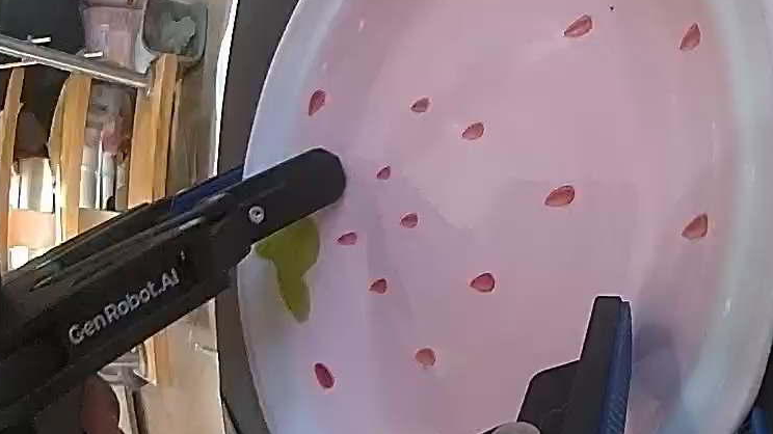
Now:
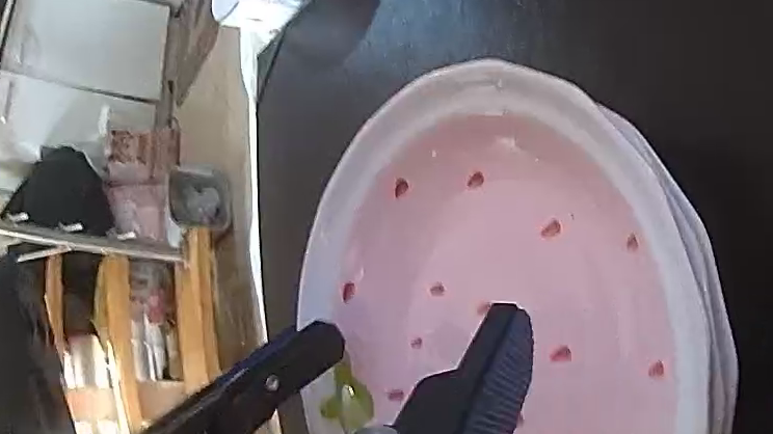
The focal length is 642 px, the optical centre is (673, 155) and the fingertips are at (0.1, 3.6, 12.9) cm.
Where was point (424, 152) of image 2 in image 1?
out of view
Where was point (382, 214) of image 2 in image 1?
[373, 7]
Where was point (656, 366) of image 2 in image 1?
[698, 222]
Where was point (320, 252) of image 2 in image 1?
[290, 56]
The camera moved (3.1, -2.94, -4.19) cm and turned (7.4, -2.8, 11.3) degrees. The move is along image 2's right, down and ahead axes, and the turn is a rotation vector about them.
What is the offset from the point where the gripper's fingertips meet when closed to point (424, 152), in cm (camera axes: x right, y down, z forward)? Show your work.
In image 1: out of view, so can't triangulate
Estimated depth ~ 22.2 cm
Right of the camera ~ -9.1 cm
Down from the camera ~ -0.1 cm
Offset = (right, down, depth) - fingertips = (-9.1, -0.1, 22.2) - (0.1, 3.6, 12.9) = (-9.2, -3.7, 9.3) cm
Is that point where the fingertips would close? no
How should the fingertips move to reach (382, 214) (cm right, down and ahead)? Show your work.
In image 1: (373, 7)
Lens distortion: too large to triangulate
Estimated depth ~ 23.7 cm
Right of the camera ~ -11.6 cm
Down from the camera ~ 2.4 cm
Offset = (right, down, depth) - fingertips = (-11.6, 2.4, 23.7) - (0.1, 3.6, 12.9) = (-11.7, -1.2, 10.8) cm
Is that point where the fingertips would close? no
